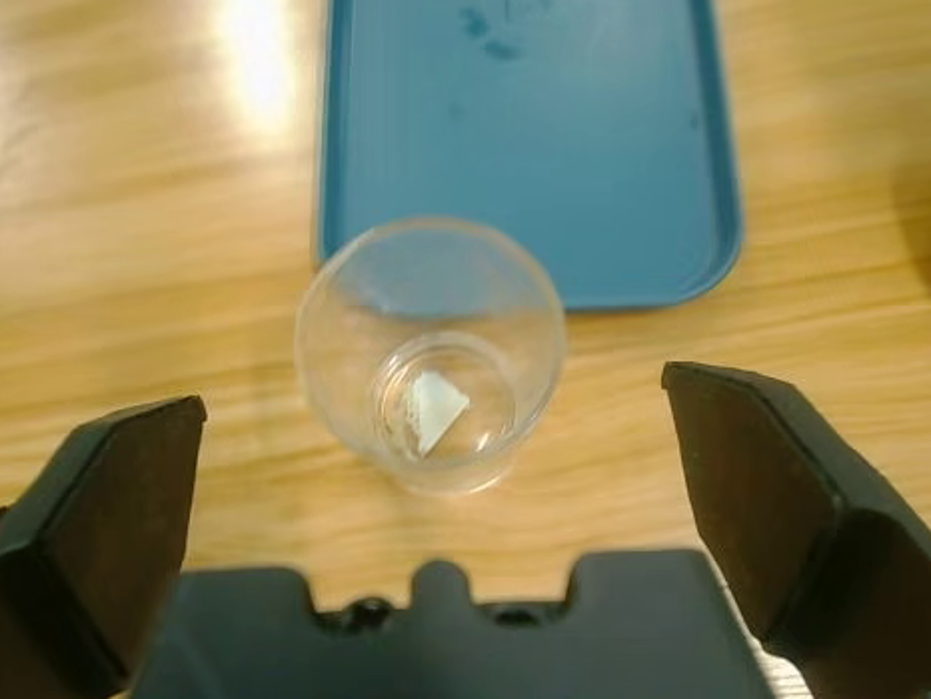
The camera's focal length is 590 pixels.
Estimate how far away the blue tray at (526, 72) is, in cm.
25.2
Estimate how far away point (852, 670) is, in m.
0.08
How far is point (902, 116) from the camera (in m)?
0.25
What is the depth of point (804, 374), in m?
0.23
